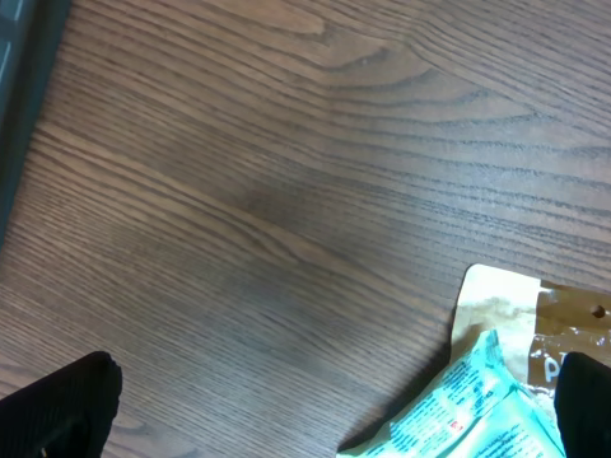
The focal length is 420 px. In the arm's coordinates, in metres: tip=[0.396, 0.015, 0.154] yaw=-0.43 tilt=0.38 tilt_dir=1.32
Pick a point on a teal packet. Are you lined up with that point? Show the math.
Teal packet: pixel (475, 417)
Going straight down, the gripper lands at: (347, 263)
Gap right in the picture ≈ 0.072 m
Gap up in the picture ≈ -0.077 m
Picture right, in the arm's axes = (cos(yaw), sin(yaw)) = (cos(-0.43), sin(-0.43)) = (0.909, -0.417)
Picture up, in the arm's axes = (-sin(yaw), cos(yaw)) = (0.417, 0.909)
Move = gap right × picture right + gap up × picture up = 0.072 × (0.909, -0.417) + (-0.077) × (0.417, 0.909) = (0.033, -0.100) m
Goal = tip + move = (0.396, 0.015) + (0.033, -0.100) = (0.429, -0.085) m
Length of the move = √(0.033² + (-0.100)²) = 0.105 m
Lined up (within 0.02 m)? 0.105 ≥ 0.02, so no
